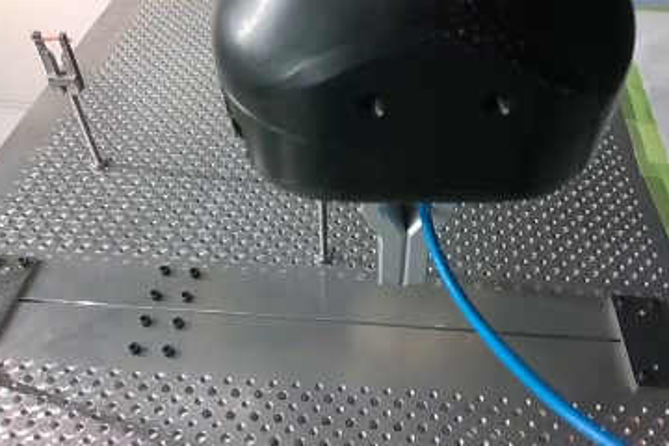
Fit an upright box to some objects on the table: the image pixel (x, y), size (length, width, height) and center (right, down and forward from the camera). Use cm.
1. thin metal rod: [324, 257]; [1.6, 1.2, 6.9]; [-1.1, 1.2, 56.7] cm

